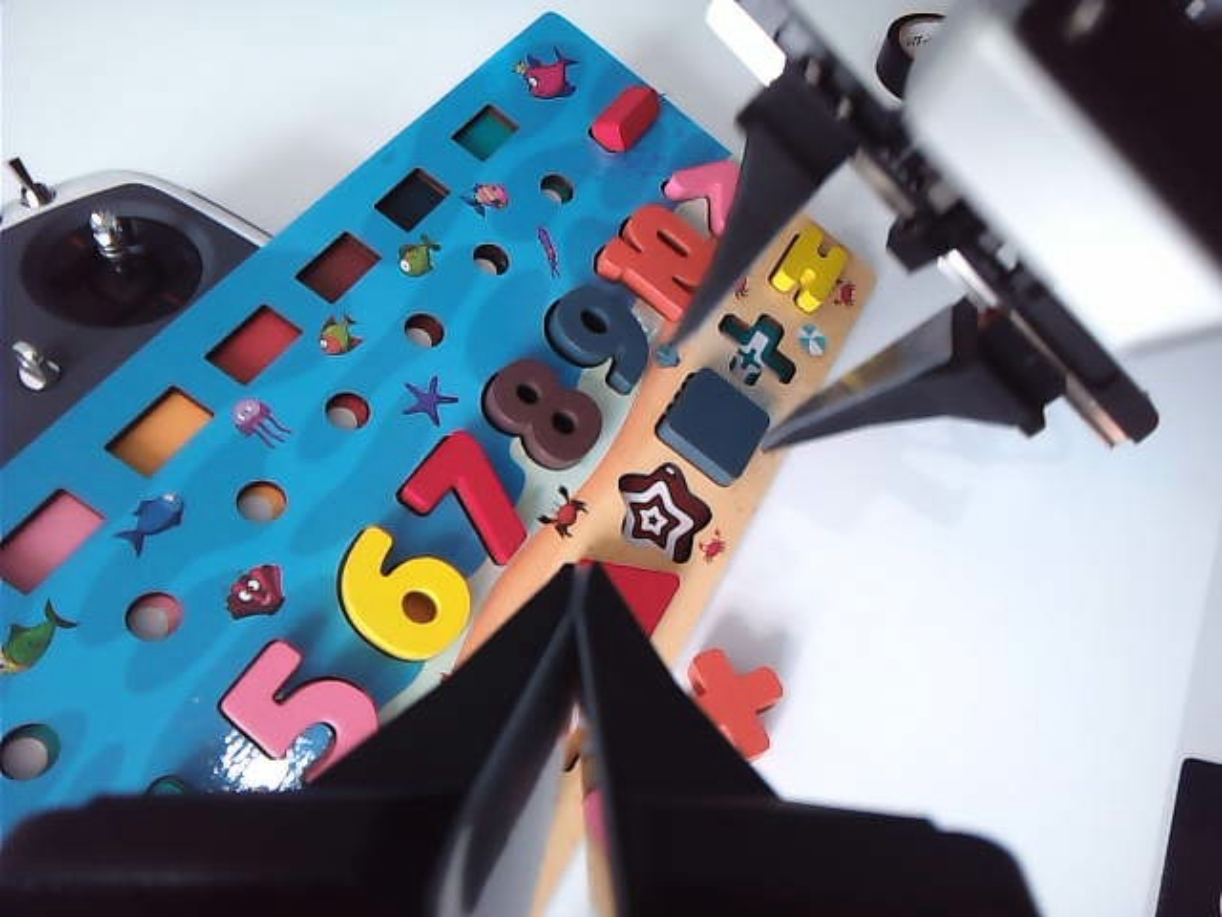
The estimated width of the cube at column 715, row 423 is 0.037 meters.
